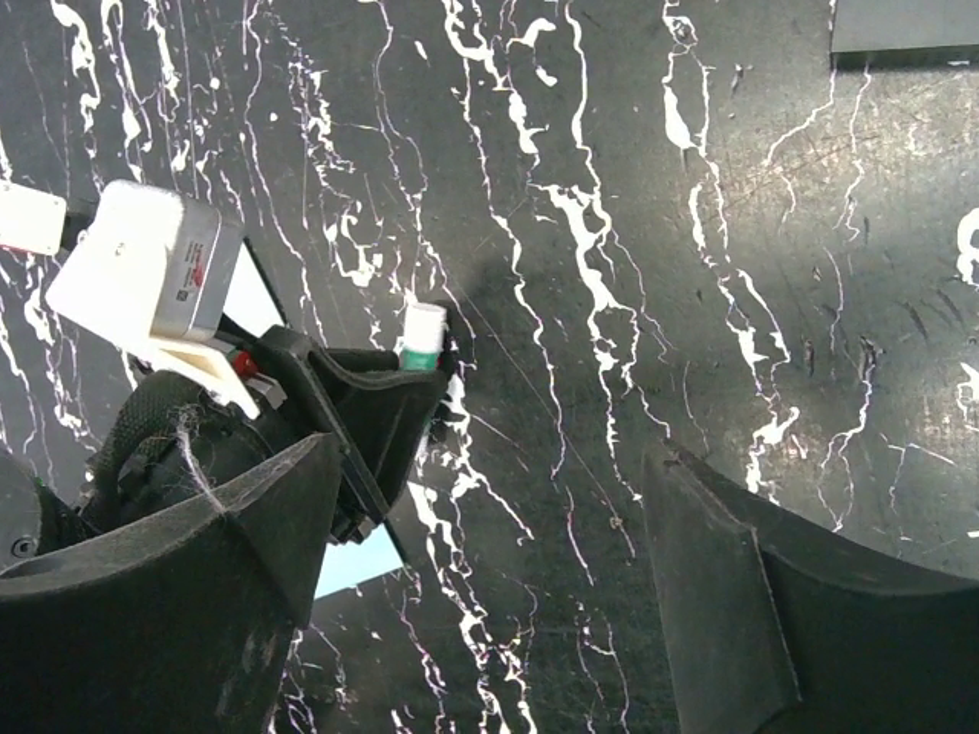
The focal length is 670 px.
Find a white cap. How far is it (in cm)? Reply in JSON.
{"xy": [427, 317], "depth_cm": 34.3}
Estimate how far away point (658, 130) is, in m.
0.285
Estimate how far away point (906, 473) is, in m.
0.270
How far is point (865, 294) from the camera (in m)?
0.264
